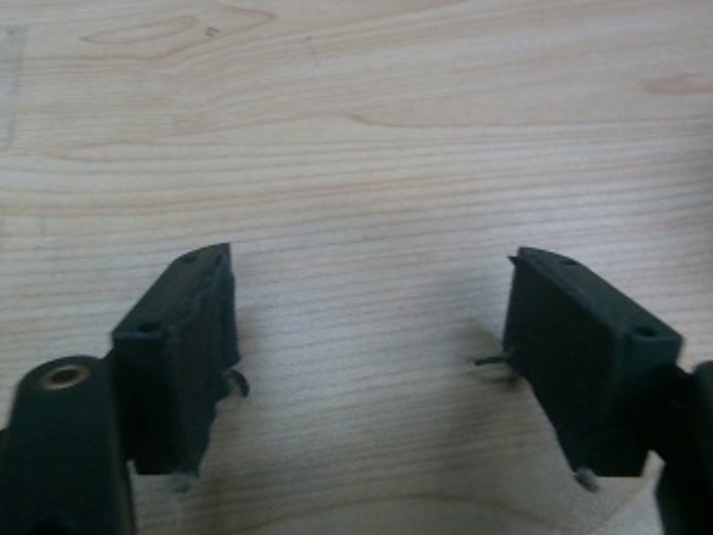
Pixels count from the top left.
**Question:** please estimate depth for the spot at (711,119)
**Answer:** Depth: 145 mm.

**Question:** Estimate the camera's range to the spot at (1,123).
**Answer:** Its depth is about 129 mm.

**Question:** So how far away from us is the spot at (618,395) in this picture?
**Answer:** 70 mm or so.

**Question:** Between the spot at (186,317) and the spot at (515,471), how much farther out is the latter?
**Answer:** Close to 28 mm.

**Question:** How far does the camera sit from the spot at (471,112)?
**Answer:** Estimated at 141 mm.

